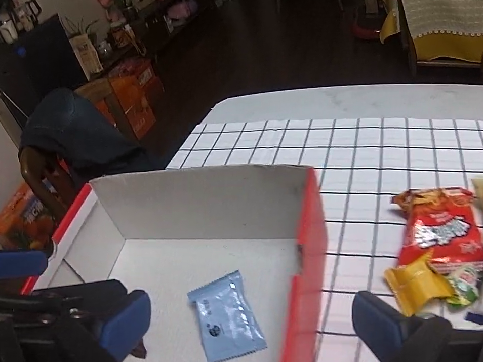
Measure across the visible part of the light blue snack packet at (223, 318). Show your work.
Real size ~ 5.5 cm
Edge pixels: (200, 326), (251, 309)
Apparent size = sqrt((251 - 200)**2 + (326 - 309)**2) = 54 px
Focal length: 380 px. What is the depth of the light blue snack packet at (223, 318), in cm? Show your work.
Distance from the camera = focal length * real size / apparent size = 380 * 5.5 / 54 = 38.7 cm
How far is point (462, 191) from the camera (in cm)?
38.9
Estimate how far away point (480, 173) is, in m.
0.433
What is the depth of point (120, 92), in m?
2.054
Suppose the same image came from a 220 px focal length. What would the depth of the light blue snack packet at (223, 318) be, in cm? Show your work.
Distance from the camera = focal length * real size / apparent size = 220 * 5.5 / 54 = 22.4 cm
